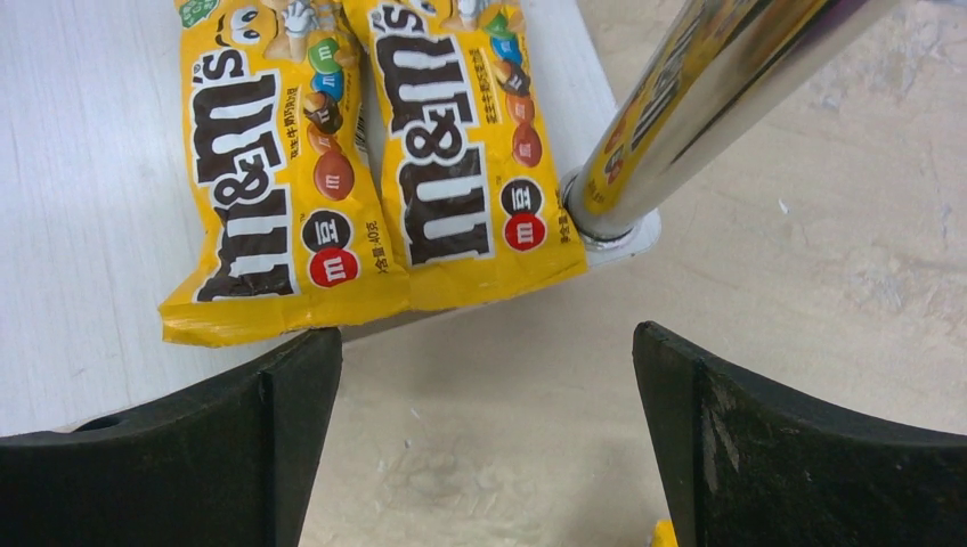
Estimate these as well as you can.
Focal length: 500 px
If the metal post at [744, 48] shifted slightly left in the frame, would the horizontal distance between the metal post at [744, 48] and the packet at [488, 245] shrink? Format: JSON
=> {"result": "yes"}
Suppose wrapping paper unrolled sideways across the frame reached the packet at [488, 245] first and the metal post at [744, 48] second. Which edge, left or right, did it start at? Format: JSON
=> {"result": "left"}
Suppose the image is a map with north at the top. Is the packet at [488, 245] north of the metal post at [744, 48]? Format: JSON
=> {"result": "no"}
